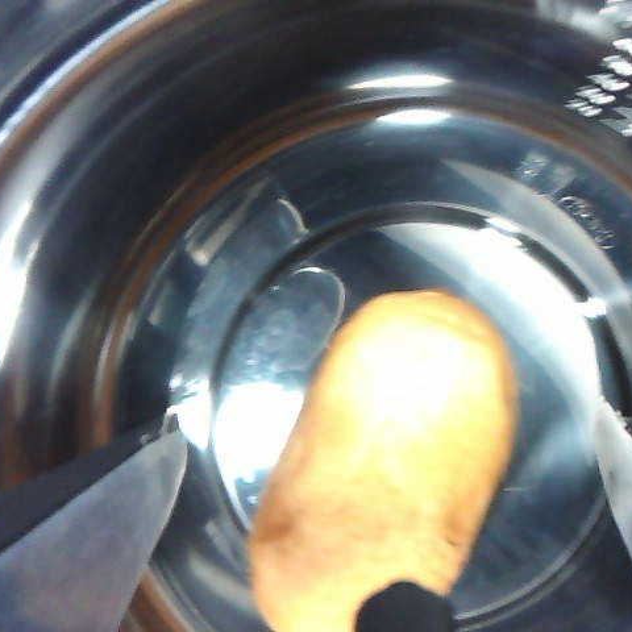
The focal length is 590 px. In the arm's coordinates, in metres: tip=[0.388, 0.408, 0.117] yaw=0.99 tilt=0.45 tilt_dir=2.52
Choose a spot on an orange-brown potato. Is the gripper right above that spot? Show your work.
Orange-brown potato: pixel (385, 448)
Spot straight below the gripper: (394, 428)
Gap right in the image ≈ -0.002 m
Gap up in the image ≈ -0.004 m
Image right, in the arm's axes = (cos(yaw), sin(yaw)) = (cos(0.99), sin(0.99)) = (0.549, 0.836)
Image up, in the arm's axes = (-sin(yaw), cos(yaw)) = (-0.836, 0.549)
Move = gap right × image right + gap up × image up = -0.002 × (0.549, 0.836) + (-0.004) × (-0.836, 0.549) = (0.002, -0.004) m
Goal = tip + move = (0.388, 0.408) + (0.002, -0.004) = (0.390, 0.404) m
Length of the move = √(0.002² + (-0.004)²) = 0.004 m
Lined up (within 0.02 m)? 0.004 < 0.02, so yes
